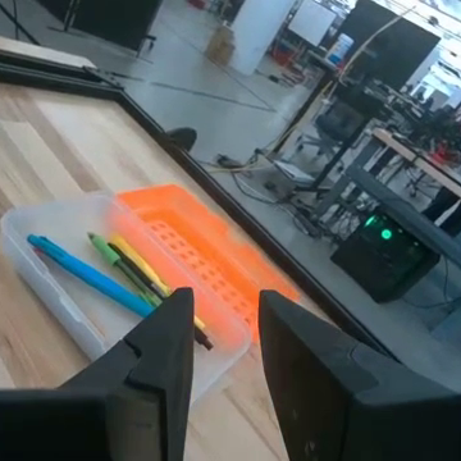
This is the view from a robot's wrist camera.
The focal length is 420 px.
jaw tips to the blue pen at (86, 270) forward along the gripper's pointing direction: 9 in.
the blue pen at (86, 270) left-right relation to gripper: Left.
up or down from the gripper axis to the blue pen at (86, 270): Down.
